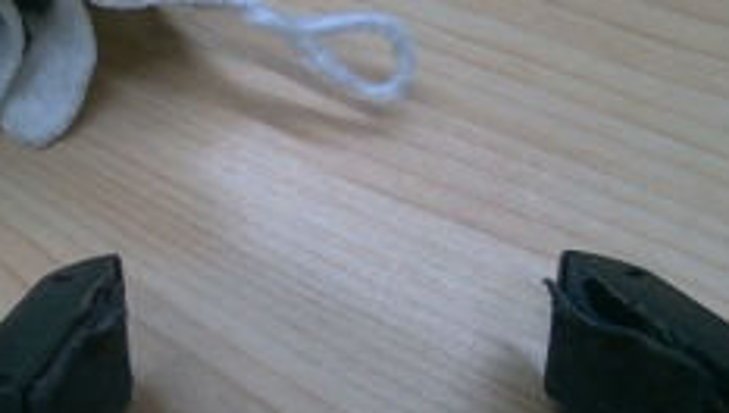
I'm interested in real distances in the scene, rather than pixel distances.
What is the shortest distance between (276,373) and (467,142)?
58 mm

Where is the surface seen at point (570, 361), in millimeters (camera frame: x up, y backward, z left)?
(-19, -86, -25)

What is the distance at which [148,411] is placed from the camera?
98 mm

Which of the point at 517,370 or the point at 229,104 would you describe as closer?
the point at 517,370

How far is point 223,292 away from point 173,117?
4.0 centimetres

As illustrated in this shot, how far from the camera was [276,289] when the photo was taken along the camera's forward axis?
11.1 cm

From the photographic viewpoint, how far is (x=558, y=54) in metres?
0.149

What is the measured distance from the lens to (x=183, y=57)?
13.9 centimetres

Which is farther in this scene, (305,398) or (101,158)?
(101,158)

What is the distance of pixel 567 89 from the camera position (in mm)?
143

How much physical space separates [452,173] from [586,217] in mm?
25

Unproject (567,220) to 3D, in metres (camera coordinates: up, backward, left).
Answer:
(-0.003, -0.124, -0.035)

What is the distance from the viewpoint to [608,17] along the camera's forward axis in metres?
0.156

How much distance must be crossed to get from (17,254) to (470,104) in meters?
0.089

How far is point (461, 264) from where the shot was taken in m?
0.117

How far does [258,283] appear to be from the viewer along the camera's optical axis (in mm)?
112

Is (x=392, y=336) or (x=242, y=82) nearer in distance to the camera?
(x=392, y=336)

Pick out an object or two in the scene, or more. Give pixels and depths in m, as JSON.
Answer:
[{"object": "cloth", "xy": [48, 51], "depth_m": 0.121}]
